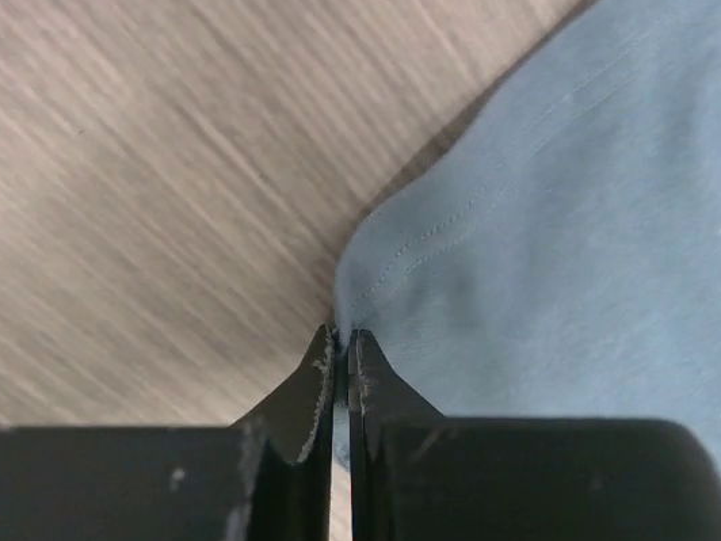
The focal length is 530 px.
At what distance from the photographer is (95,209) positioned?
130 millimetres

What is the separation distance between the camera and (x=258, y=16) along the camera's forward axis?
124mm

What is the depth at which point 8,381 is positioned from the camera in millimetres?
138

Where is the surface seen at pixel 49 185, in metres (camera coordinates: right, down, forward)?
(-0.074, -0.020, 0.126)

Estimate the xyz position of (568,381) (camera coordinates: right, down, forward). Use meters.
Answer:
(0.068, 0.036, 0.174)

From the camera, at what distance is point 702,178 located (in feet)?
0.523

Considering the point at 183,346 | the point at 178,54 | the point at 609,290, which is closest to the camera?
the point at 178,54

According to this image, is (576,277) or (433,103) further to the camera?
(576,277)

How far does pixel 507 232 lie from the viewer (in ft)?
0.506

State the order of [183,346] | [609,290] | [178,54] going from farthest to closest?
[609,290] → [183,346] → [178,54]

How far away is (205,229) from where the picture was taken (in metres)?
0.136

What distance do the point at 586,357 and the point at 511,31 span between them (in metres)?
0.102

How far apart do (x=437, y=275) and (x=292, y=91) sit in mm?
65

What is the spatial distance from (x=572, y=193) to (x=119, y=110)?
0.122 meters

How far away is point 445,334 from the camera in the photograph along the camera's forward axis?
0.162 m

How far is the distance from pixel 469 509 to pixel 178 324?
0.124 meters

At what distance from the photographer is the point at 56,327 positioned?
136mm

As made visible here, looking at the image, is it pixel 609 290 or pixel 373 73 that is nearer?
pixel 373 73

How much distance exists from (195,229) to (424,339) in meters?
0.074

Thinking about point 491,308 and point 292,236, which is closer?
point 292,236

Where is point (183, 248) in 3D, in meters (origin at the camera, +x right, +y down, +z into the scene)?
(-0.045, -0.006, 0.136)

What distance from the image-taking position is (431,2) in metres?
0.130

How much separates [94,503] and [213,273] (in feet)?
0.369
